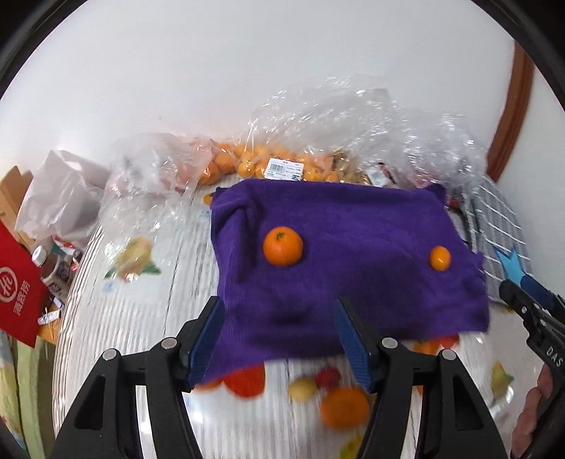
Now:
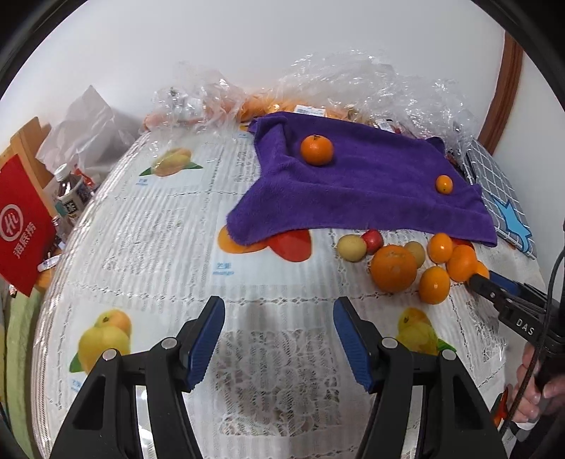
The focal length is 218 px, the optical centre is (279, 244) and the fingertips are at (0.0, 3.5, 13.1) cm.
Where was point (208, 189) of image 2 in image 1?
[166, 307]
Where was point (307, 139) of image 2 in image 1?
[270, 236]
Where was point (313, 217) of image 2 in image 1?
[272, 350]
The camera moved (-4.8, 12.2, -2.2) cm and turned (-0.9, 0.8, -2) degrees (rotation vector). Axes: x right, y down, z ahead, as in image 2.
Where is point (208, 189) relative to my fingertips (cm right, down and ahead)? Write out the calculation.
Same point in image 1: (166, 307)
Lens distortion: too large to triangulate
Depth by eye ≈ 22.7 cm
Right of the camera ≈ -7.9 cm
Down from the camera ≈ -6.1 cm
From the fingertips = (right, down, depth) - fingertips = (-7.9, -6.1, 22.7) - (0.0, 3.5, 13.1) = (-7.9, -9.6, 9.6) cm
Between the fingers? no
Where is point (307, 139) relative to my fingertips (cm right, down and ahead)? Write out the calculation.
Same point in image 1: (270, 236)
Lens distortion: too large to triangulate
Depth by eye ≈ 25.0 cm
Right of the camera ≈ 3.6 cm
Down from the camera ≈ -13.2 cm
From the fingertips = (right, down, depth) - fingertips = (3.6, -13.2, 25.0) - (0.0, 3.5, 13.1) = (3.6, -16.7, 11.9) cm
Between the fingers? no
